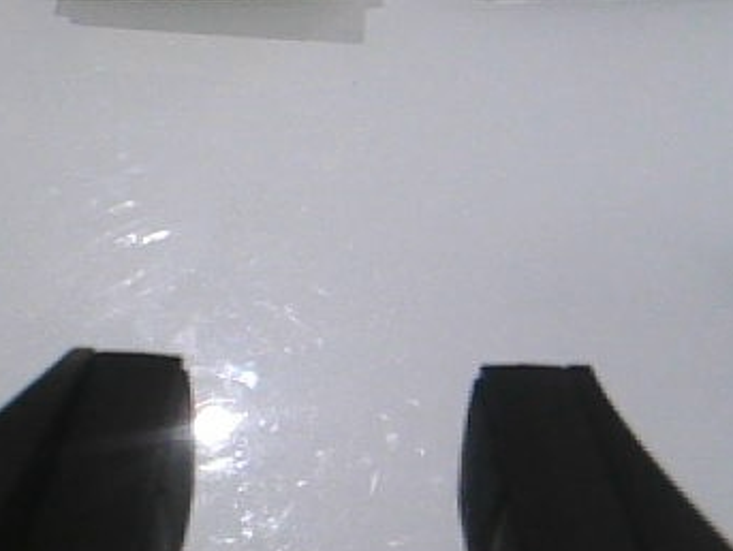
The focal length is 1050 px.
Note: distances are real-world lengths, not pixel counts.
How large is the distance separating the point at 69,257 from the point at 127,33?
0.14 metres

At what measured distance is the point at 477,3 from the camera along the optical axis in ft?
1.76

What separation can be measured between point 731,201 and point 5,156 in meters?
0.32

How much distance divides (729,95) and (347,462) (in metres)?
0.26

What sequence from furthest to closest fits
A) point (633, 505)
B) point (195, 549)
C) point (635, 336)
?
point (635, 336)
point (195, 549)
point (633, 505)

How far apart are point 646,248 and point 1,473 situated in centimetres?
38.0

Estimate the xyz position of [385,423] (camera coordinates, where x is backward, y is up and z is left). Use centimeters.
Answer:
(-38.4, -5.3, -0.7)

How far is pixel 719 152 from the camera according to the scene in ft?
1.55

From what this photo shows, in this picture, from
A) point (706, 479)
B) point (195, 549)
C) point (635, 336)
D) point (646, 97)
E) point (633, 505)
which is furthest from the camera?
point (646, 97)

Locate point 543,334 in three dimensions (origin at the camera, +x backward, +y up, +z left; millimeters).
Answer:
(-410, -22, -68)

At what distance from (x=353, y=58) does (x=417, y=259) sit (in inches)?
5.09

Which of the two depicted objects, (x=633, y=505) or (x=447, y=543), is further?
(x=447, y=543)

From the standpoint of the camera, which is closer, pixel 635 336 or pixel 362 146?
pixel 635 336

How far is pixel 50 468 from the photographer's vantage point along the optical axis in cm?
9.4

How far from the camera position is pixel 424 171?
46.2 cm

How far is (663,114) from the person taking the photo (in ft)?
1.60

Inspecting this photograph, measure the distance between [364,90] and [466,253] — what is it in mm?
108

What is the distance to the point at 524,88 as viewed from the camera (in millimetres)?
497

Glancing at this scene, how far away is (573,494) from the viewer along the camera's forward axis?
0.304 feet

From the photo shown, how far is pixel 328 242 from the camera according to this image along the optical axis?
435mm

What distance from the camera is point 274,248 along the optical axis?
17.02 inches

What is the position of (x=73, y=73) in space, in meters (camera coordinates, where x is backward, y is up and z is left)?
(-0.496, 0.097, 0.141)

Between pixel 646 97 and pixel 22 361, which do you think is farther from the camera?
pixel 646 97
